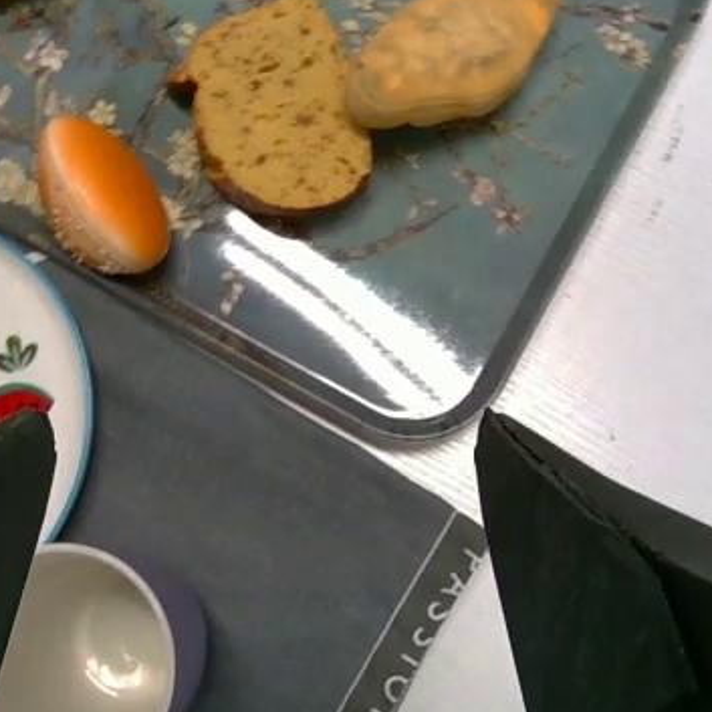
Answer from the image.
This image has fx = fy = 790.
Operator: How far is the bun located at 103,194 beyond where the jaws currently end, along the gripper axis, in inches? A rough figure will do. Number only. It may not be in the frame, in which case answer none.
Robot: 7
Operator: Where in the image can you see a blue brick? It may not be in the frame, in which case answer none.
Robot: none
Operator: Approach-axis distance from fingertips to the roll located at 456,39, please. Use inches. A rough figure will do. Number only. It may not be in the frame, in which case answer none.
Robot: 10
